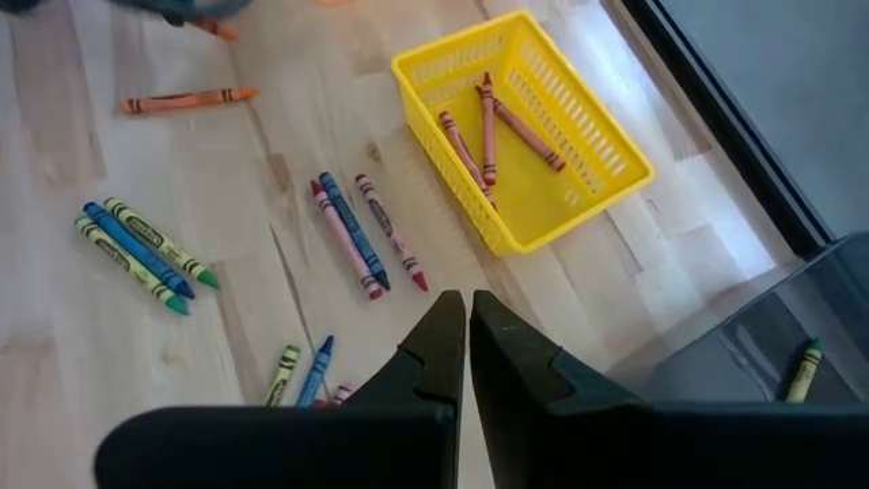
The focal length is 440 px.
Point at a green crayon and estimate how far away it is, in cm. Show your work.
Pixel: (145, 231)
Endpoints: (105, 199), (218, 287)
Size in pixels = sqrt((218 - 105)^2 + (287 - 199)^2) = 143 px
Actual size ≈ 9.3 cm
Depth = focal length * actual size / size in pixels = 440 * 9.3 / 143 = 28.6 cm
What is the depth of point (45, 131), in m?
0.293
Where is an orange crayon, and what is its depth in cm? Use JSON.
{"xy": [185, 101], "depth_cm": 31.2}
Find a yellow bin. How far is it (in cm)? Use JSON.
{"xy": [547, 198], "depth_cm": 32.2}
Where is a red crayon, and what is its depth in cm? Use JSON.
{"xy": [503, 110], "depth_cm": 33.6}
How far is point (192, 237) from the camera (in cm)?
28.2
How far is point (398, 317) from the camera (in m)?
0.282
